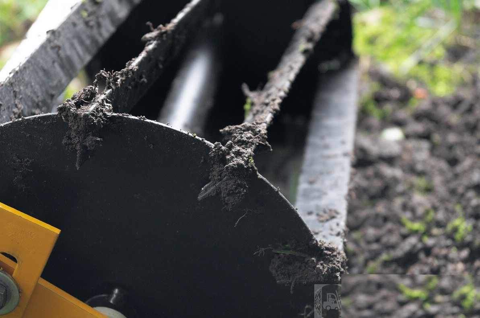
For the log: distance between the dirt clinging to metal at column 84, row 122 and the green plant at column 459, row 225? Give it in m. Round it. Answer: 0.42 m
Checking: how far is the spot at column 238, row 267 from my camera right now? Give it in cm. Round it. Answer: 46 cm
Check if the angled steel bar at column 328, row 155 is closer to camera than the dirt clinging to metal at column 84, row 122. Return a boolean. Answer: False
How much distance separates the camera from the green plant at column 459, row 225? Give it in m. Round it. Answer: 0.68 m
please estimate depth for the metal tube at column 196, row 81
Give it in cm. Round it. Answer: 66 cm
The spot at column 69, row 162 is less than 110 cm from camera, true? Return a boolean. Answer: True
